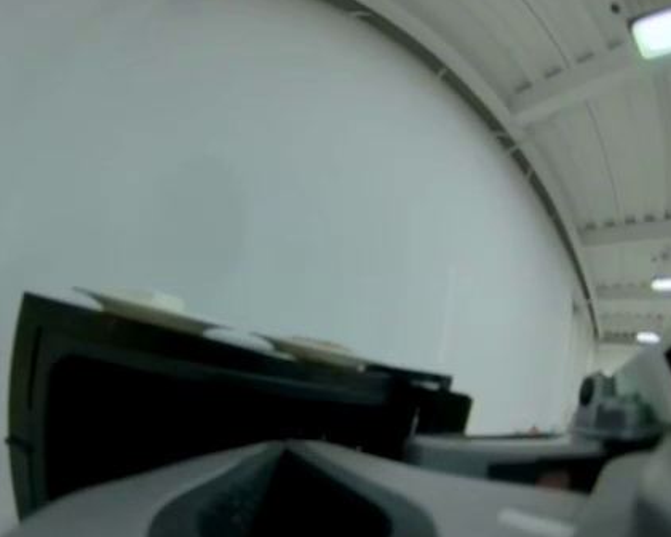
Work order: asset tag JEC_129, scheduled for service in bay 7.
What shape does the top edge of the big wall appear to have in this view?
It appears as a curved arc.
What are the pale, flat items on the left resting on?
They are resting on top of a black, box-like object.
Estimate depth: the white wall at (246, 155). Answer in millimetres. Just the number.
568
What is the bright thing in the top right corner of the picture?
It is a ceiling light that is switched on.
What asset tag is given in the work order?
JEC_129
